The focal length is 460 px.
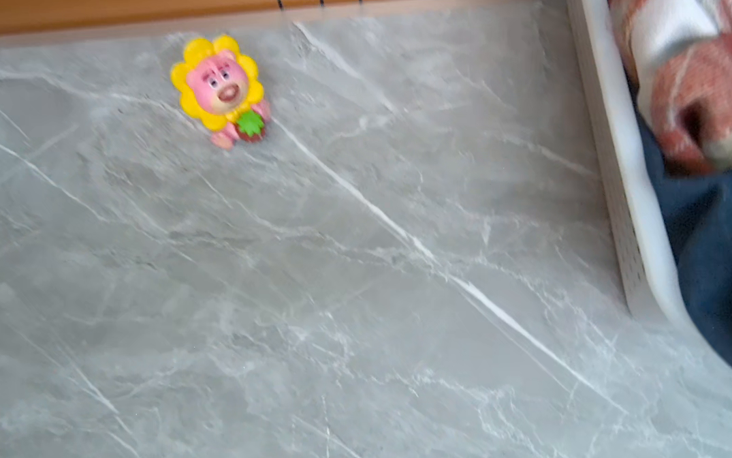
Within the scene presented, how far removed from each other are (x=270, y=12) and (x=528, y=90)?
23.4cm

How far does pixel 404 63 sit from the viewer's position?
0.380 m

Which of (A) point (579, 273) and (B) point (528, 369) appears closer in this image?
(B) point (528, 369)

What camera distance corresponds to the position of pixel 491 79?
0.366m

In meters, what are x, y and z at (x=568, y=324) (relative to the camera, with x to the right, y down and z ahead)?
(0.132, 0.058, 0.282)

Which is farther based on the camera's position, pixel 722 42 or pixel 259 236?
pixel 259 236

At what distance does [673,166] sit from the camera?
20.0 cm

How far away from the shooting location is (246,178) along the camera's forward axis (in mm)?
349

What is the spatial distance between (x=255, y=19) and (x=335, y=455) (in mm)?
338

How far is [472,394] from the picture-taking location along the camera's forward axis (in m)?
0.272

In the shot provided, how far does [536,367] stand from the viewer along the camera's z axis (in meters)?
0.274

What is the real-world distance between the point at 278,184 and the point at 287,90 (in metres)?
0.080

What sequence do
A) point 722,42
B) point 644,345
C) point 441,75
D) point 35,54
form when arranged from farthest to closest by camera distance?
point 35,54, point 441,75, point 644,345, point 722,42

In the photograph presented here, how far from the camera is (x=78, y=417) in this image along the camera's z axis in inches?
11.47

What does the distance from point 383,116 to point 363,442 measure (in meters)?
0.220

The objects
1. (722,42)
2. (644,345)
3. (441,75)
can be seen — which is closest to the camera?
(722,42)

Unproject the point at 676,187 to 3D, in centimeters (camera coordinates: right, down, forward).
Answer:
(13.7, -1.7, 18.8)

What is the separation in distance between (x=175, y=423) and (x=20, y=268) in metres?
0.153

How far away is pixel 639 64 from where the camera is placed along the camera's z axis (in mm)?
207

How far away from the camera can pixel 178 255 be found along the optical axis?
32.9 centimetres

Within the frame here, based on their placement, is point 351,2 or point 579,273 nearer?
point 579,273

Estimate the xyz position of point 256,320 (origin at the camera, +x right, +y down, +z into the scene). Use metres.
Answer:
(-0.069, 0.057, 0.305)

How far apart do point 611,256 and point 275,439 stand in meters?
0.245
